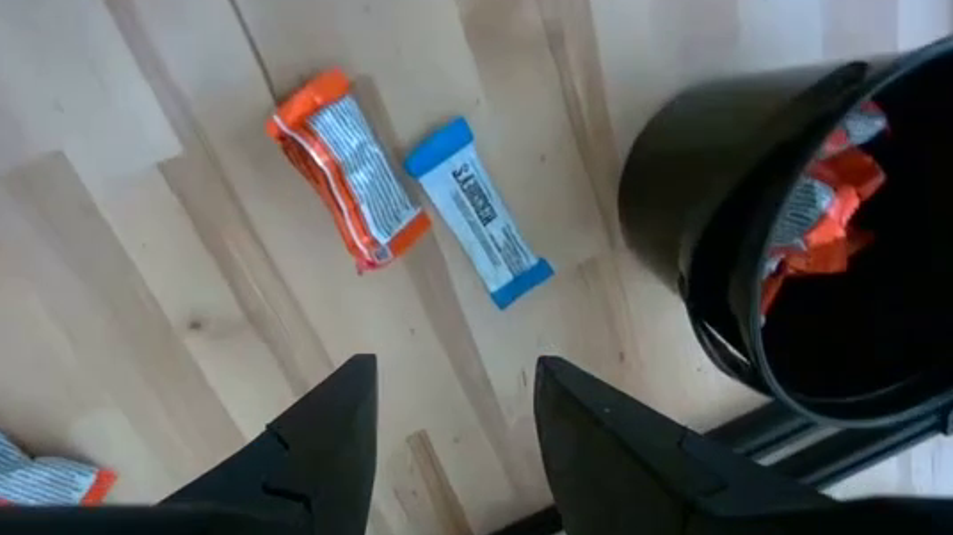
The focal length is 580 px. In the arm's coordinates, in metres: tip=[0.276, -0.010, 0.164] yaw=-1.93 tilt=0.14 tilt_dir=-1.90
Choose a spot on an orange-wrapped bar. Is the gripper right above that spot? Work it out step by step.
Orange-wrapped bar: pixel (351, 166)
Where the gripper would land: (389, 206)
Offset right in the picture ≈ -0.017 m
Offset up in the picture ≈ 0.018 m
Picture right, in the arm's axes = (cos(yaw), sin(yaw)) = (cos(-1.93), sin(-1.93)) = (-0.352, -0.936)
Picture up, in the arm's axes = (-sin(yaw), cos(yaw)) = (0.936, -0.352)
Move = offset right × picture right + offset up × picture up = -0.017 × (-0.352, -0.936) + 0.018 × (0.936, -0.352) = (0.023, 0.010) m
Target = tip + move = (0.276, -0.010) + (0.023, 0.010) = (0.299, 0.000) m
Length of the move = √(0.023² + 0.010²) = 0.025 m
Lined up (within 0.02 m)? 0.025 ≥ 0.02, so no
